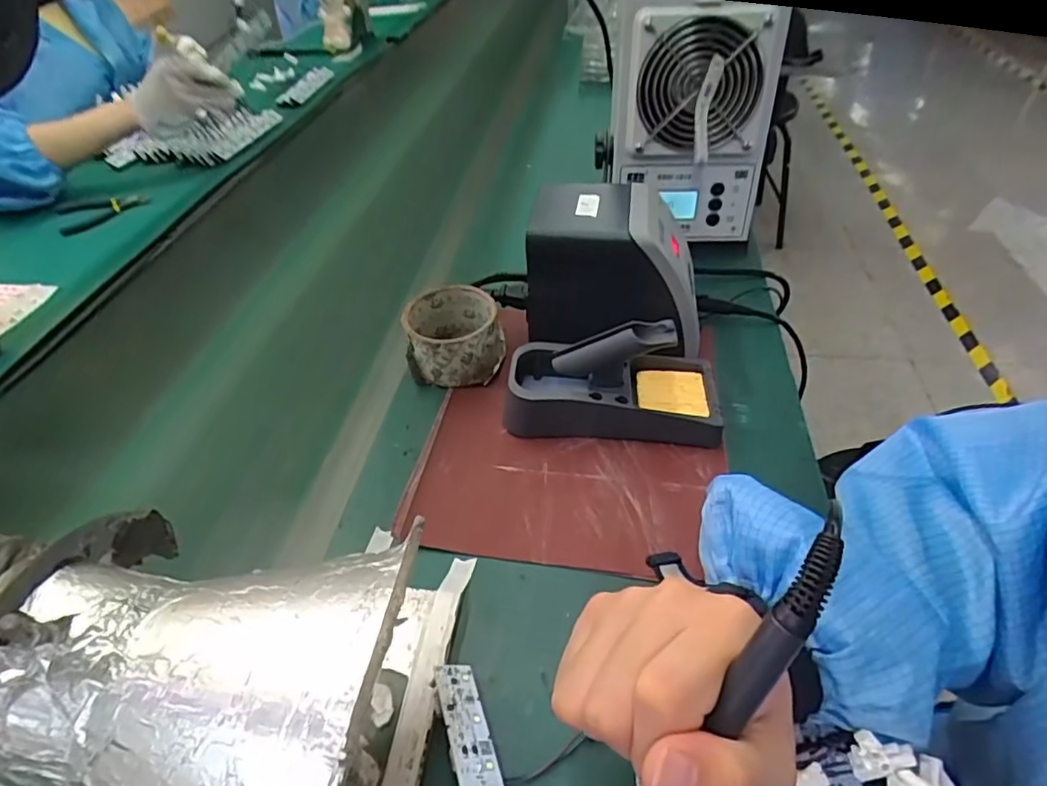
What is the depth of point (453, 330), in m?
0.50
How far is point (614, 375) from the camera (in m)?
0.43
